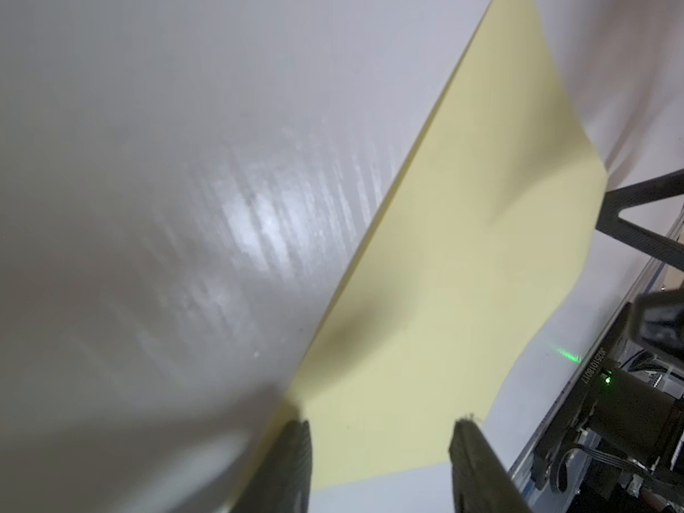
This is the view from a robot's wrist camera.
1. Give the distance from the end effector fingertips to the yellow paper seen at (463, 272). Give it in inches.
2.2 inches
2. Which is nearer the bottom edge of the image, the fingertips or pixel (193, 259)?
the fingertips
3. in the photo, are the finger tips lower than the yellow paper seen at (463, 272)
yes
